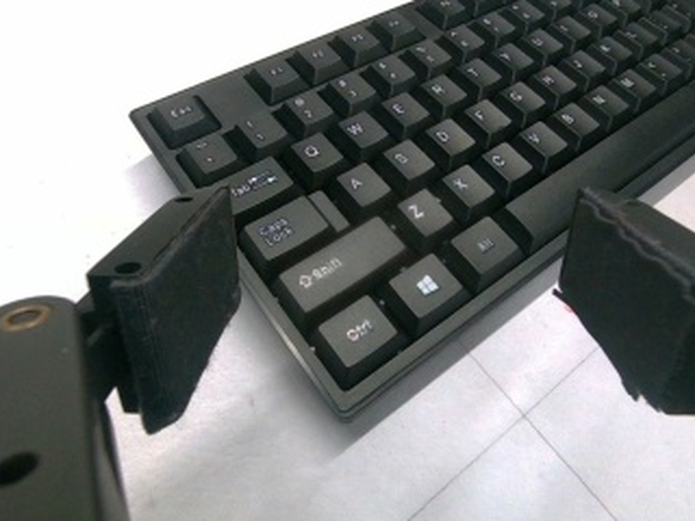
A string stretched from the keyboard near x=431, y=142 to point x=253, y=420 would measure 105 millimetres.
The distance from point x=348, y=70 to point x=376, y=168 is 50 millimetres.
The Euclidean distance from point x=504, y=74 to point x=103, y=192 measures 156 millimetres.
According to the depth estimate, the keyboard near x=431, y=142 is 161 millimetres from the camera.
